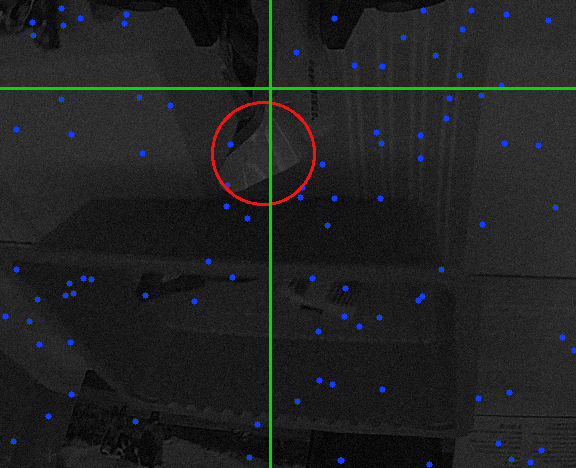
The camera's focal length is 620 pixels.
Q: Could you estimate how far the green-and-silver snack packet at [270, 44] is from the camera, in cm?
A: 13.7 centimetres
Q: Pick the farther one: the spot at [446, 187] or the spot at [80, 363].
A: the spot at [80, 363]
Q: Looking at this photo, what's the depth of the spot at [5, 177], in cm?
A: 38.2 centimetres
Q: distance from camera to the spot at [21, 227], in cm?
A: 43.4 centimetres
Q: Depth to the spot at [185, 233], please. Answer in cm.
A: 32.7 centimetres
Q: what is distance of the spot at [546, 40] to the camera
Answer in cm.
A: 22.3 centimetres
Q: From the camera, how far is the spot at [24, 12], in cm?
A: 24.0 centimetres
